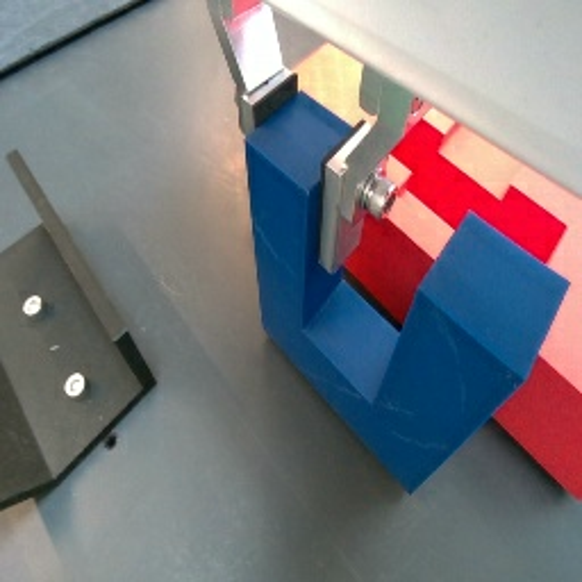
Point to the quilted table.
No quilted table in view, so I can't say.
Which object lies further away from the lens, the spot at pixel (210, 103) or the spot at pixel (292, 205)? Reply in plain English.
Comparing the spot at pixel (210, 103) with the spot at pixel (292, 205), the object at greater depth is the spot at pixel (210, 103).
Find a dark table and give the pixel.
(137, 183)
